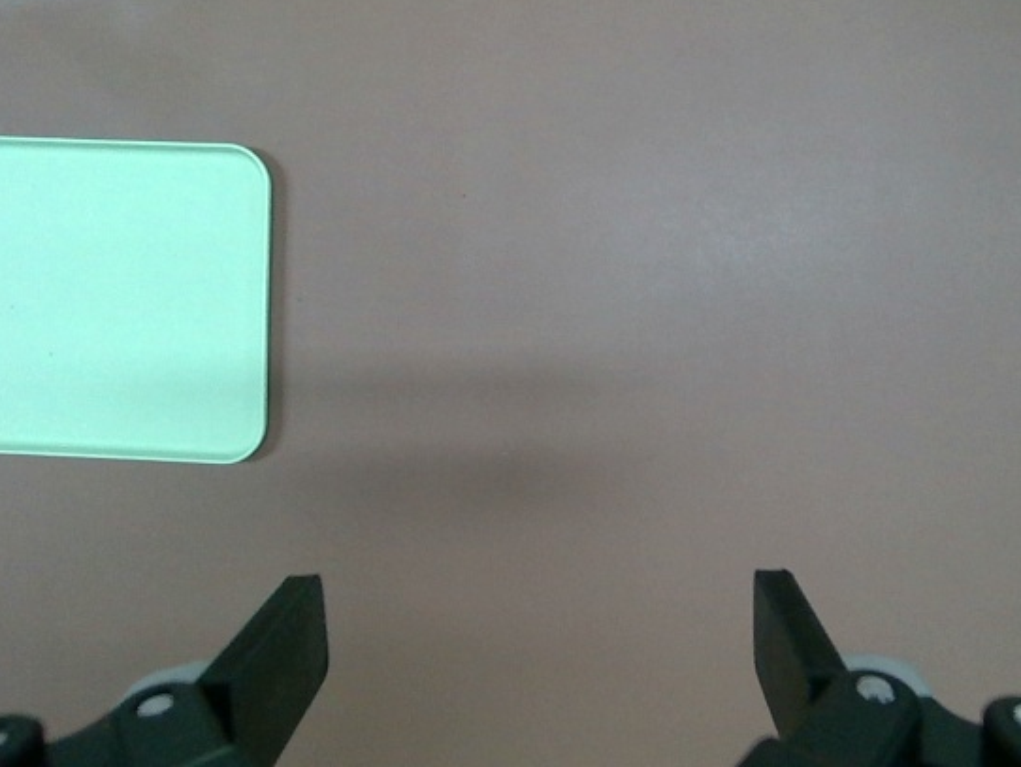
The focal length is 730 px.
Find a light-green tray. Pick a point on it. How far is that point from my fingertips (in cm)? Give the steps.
Where the fingertips would meet: pixel (540, 583), depth ≈ 16.4 cm
Light-green tray: pixel (125, 249), depth ≈ 60.7 cm
Ahead = object depth - fingertip depth = 60.7 - 16.4 = 44.3 cm
Right of the fingertips ≈ -37.8 cm
Down from the fingertips ≈ -11.7 cm
Distance = √(ahead² + right² + down²) = √(44.3² + (-37.8)² + (-11.7)²) = 59.4 cm
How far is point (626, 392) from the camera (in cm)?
60.0
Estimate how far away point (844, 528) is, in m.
0.60
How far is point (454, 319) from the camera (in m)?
0.60
